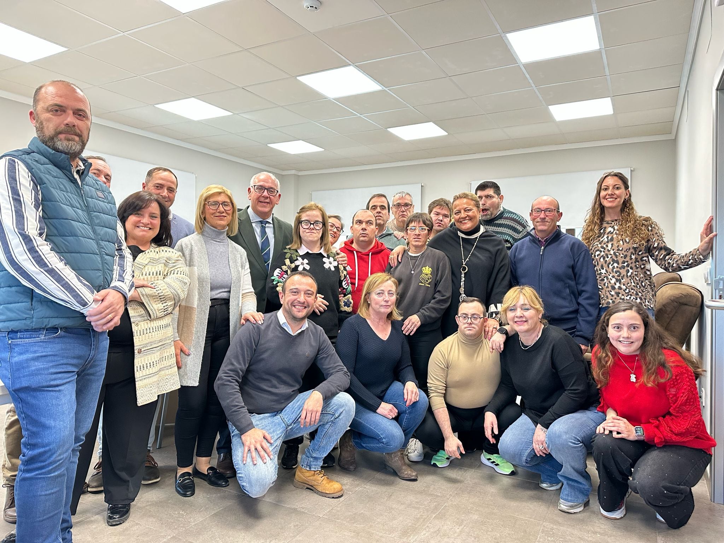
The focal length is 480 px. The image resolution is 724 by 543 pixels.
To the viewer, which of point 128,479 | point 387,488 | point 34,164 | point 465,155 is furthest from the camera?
point 465,155

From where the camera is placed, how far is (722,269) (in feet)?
7.83

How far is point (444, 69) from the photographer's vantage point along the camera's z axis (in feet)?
15.5

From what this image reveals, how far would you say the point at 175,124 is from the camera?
268 inches

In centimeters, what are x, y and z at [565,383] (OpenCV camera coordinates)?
(101, 55, 238)

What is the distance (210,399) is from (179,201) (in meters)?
6.15

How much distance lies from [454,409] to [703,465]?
117 centimetres

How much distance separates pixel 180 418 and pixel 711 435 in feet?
8.67

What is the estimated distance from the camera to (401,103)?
572cm

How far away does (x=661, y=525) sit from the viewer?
212 centimetres

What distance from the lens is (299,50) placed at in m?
4.36

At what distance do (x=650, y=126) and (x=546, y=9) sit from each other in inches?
153

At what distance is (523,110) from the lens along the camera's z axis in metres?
5.93

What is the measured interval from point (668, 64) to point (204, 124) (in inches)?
219

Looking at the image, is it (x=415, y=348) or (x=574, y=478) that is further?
(x=415, y=348)

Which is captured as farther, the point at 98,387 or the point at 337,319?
the point at 337,319

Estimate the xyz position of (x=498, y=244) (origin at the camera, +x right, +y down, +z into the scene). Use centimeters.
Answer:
(84, -16, 296)

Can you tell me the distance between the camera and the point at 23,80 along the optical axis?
5.21m

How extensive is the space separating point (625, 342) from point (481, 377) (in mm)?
795

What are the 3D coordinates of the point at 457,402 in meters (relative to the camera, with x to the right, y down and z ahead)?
(0.54, 0.75, 2.75)

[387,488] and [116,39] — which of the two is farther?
[116,39]

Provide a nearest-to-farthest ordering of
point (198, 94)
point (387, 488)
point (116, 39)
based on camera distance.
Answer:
point (387, 488) → point (116, 39) → point (198, 94)

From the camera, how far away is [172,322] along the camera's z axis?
7.48ft
